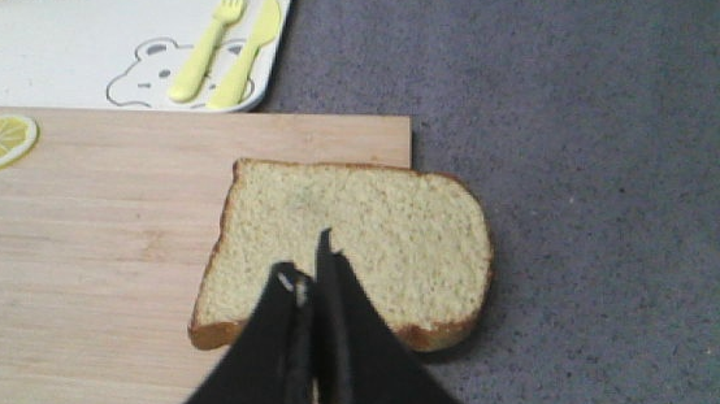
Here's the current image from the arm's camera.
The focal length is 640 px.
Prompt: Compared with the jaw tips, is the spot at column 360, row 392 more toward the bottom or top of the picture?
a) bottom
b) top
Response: a) bottom

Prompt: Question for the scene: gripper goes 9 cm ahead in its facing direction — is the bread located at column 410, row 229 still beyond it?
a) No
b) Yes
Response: b) Yes

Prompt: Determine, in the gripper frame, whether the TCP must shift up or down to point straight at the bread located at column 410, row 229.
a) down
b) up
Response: a) down

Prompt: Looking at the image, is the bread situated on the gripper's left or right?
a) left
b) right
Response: b) right

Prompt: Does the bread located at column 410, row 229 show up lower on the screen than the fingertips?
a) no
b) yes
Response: a) no

